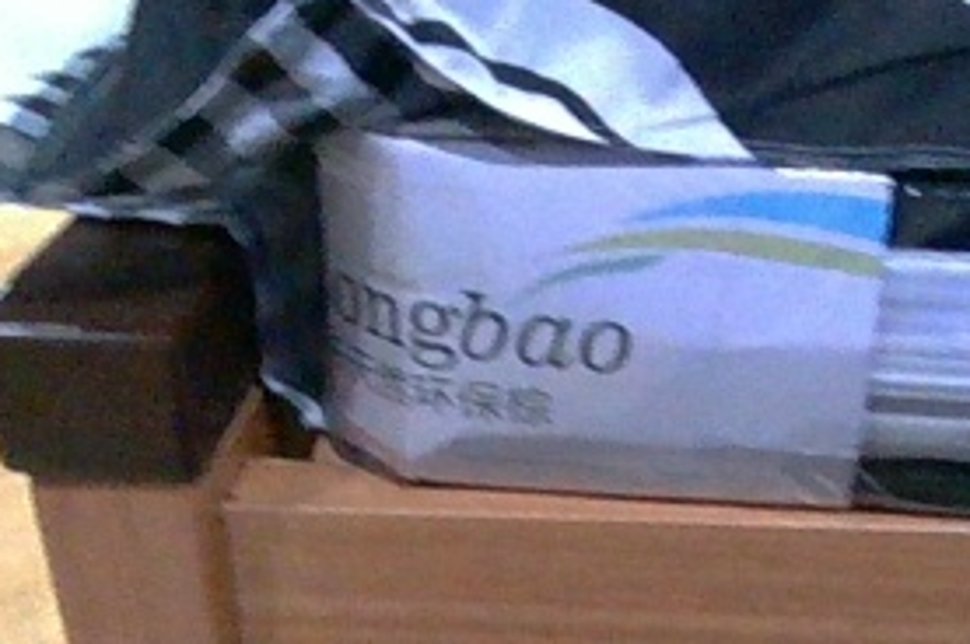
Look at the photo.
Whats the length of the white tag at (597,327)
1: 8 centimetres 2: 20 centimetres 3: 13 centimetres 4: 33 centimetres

3

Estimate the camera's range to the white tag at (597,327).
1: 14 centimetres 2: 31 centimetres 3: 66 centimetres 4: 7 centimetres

2

